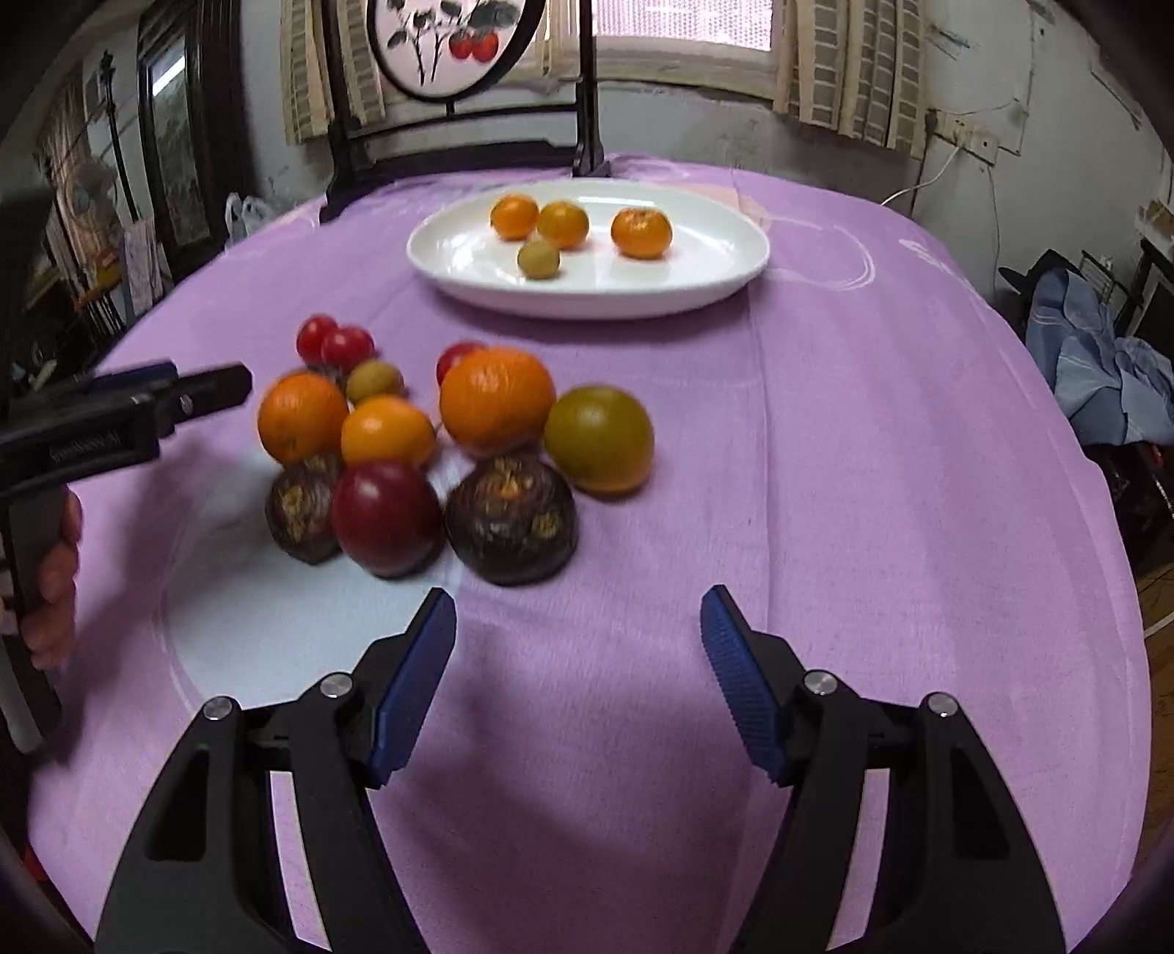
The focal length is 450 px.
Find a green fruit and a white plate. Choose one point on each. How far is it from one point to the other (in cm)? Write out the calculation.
Green fruit: at (599, 437), depth: about 15.0 cm
White plate: at (588, 305), depth: about 21.0 cm
Gap in the image plane: about 7.1 cm
Depth gap = 21.0 - 15.0 = 6.0 cm
Distance = sqrt(gap in the image plane^2 + depth gap^2) = sqrt(7.1^2 + 6.0^2) = 9.3 cm
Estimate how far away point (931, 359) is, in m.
0.216
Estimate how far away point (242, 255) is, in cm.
37.8
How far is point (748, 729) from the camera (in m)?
0.079
